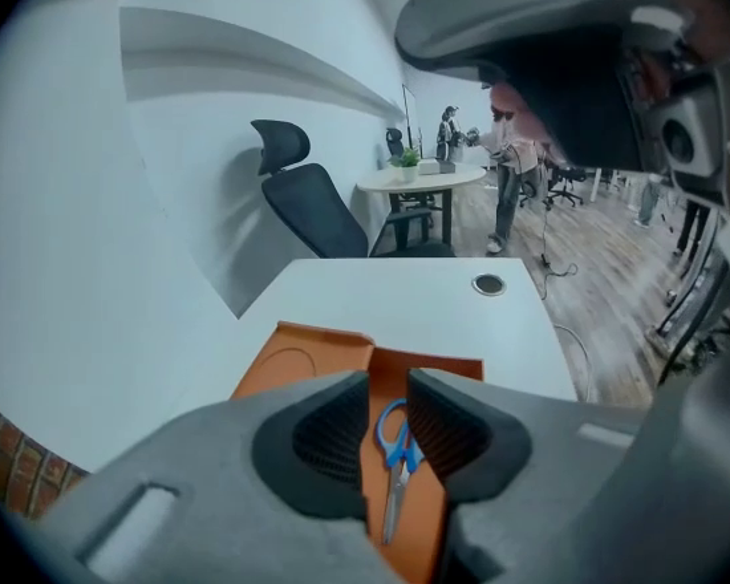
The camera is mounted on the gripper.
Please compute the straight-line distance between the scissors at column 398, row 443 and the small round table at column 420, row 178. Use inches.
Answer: 53.2 in
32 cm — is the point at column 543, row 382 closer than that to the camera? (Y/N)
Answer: Y
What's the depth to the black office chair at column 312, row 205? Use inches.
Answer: 27.4 in
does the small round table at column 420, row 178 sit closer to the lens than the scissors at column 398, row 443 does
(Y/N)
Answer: N
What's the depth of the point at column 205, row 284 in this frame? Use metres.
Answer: 0.353 m
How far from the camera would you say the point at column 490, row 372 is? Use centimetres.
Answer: 22.7 cm
